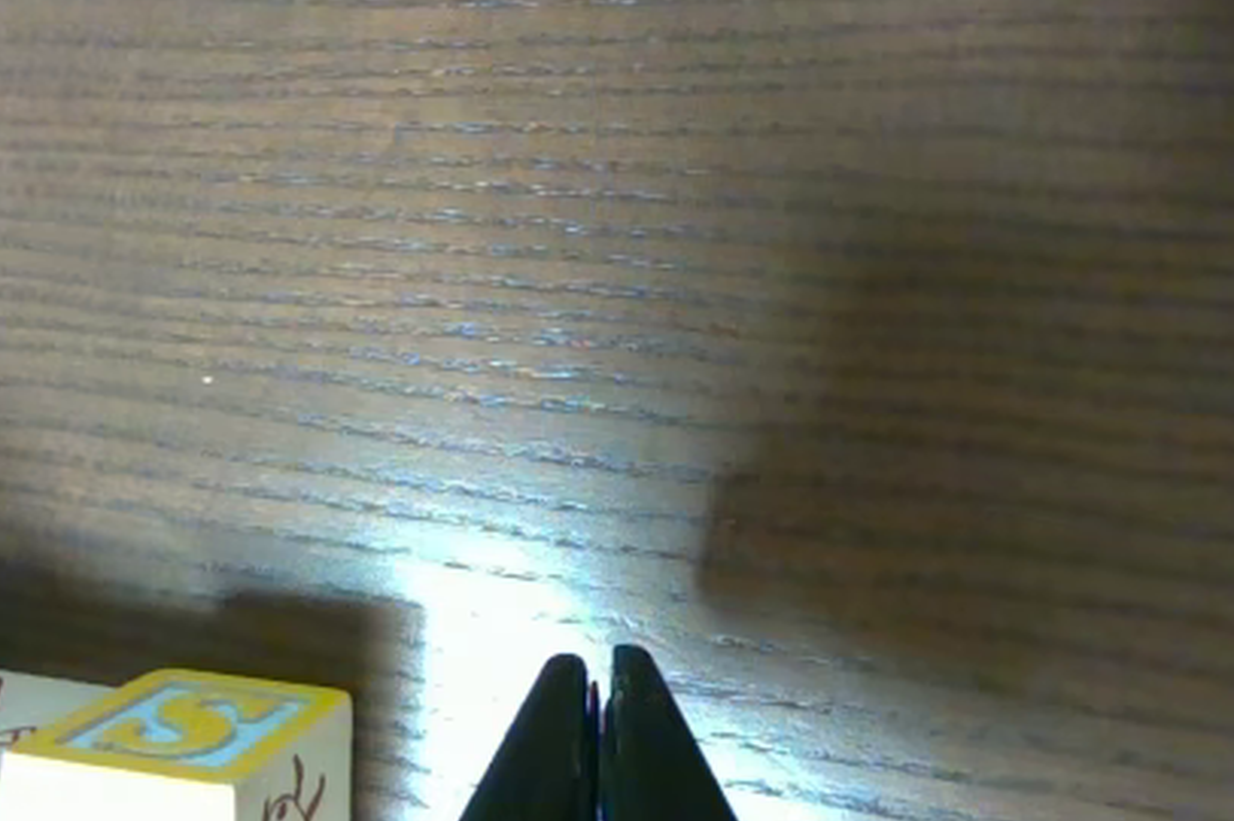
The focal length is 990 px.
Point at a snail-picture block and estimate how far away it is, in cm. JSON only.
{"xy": [180, 789], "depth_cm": 10.2}
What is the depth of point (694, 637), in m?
0.122
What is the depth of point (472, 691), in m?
0.128
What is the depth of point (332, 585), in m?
0.132
